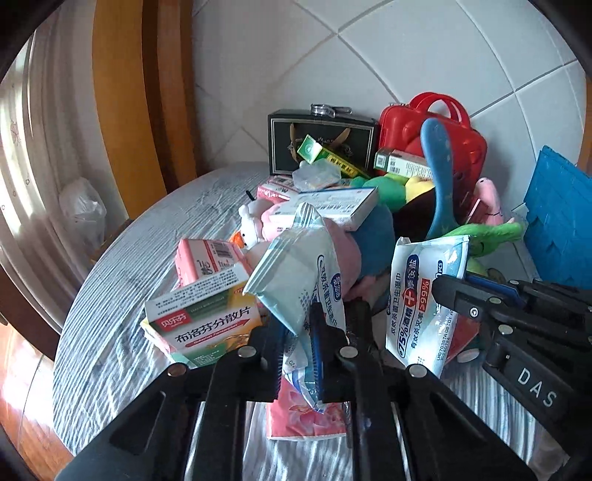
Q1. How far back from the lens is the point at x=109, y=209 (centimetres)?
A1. Approximately 86.8 centimetres

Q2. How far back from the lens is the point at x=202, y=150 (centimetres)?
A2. Approximately 67.0 centimetres

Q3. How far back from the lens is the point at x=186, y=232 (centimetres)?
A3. Approximately 42.4 centimetres

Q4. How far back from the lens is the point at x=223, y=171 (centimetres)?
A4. Approximately 64.3 centimetres

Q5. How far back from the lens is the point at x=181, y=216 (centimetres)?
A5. Approximately 46.6 centimetres

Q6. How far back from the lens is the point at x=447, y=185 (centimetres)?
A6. Approximately 21.6 centimetres

